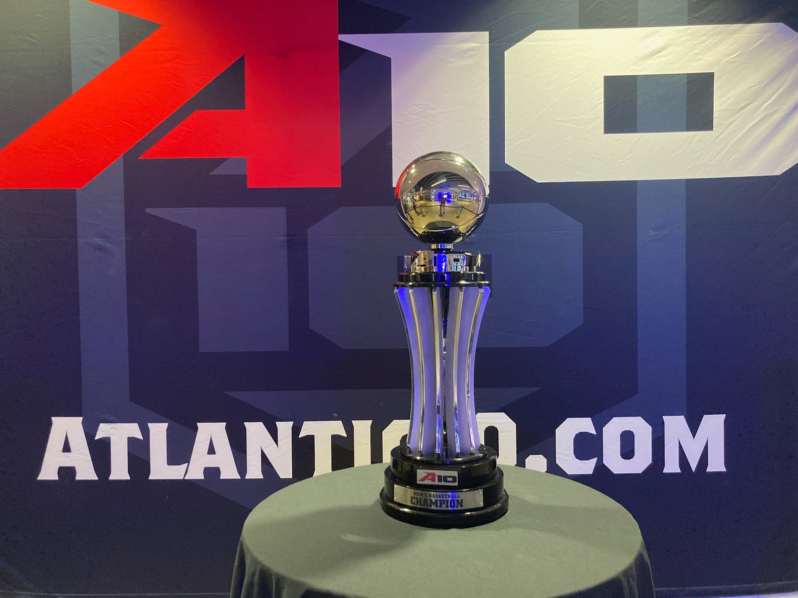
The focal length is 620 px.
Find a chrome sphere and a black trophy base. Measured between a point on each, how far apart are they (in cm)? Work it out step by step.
Chrome sphere: at (441, 197), depth: about 118.5 cm
Black trophy base: at (444, 490), depth: about 115.2 cm
Difference in the image plane: about 54.8 cm
Depth difference = 118.5 - 115.2 = 3.3 cm
Distance = sqrt(difference in the image plane^2 + depth difference^2) = sqrt(54.8^2 + 3.3^2) = 54.9 cm
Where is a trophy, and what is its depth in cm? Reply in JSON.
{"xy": [444, 353], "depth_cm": 120.6}
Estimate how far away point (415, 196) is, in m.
1.20
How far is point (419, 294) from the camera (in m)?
1.20
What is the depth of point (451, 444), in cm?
120.2
